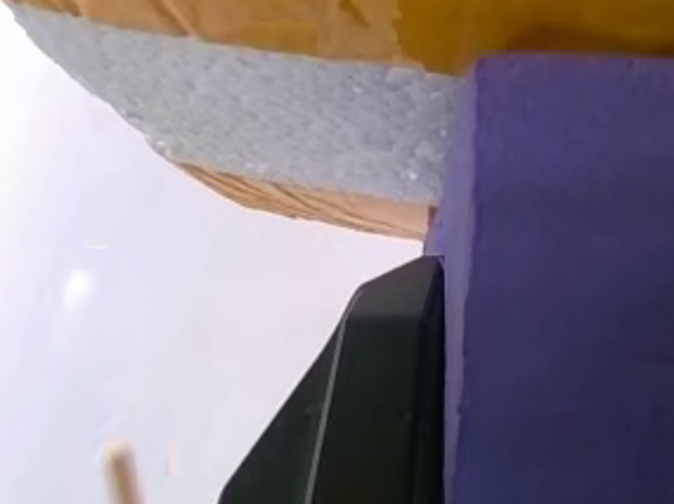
(1) Measure the straight-line distance from the spot at pixel (x=320, y=159) to the spot at pixel (x=337, y=396). [cm] Roughly is fine. Digits only.
Solution: 3
(2) the spot at pixel (x=660, y=410) further than 10 centimetres from cam
Reply YES or NO.
Solution: NO
(3) Can you tell how far the spot at pixel (x=254, y=138) is from the camera in cm? Roughly is fine. Digits only.
Solution: 9
(4) Tell me: the spot at pixel (x=320, y=159) or the spot at pixel (x=476, y=417), which is nearer the camera?
Solution: spot at pixel (x=476, y=417)
(5) what depth is the spot at pixel (x=337, y=464) at
[cm] Roughly is fine. Digits only.
Solution: 6
(6) How far does the spot at pixel (x=660, y=410) sit from the spot at pixel (x=337, y=464) in cm? Roughly is fine. Digits only.
Solution: 2
(7) Work out how far the spot at pixel (x=337, y=396) is from the camera's viewpoint. [cm] Roughly is fine. Digits only.
Solution: 7
(8) does the camera sit more than 3 centimetres from the spot at pixel (x=604, y=396)
Reply YES or NO.
Solution: YES
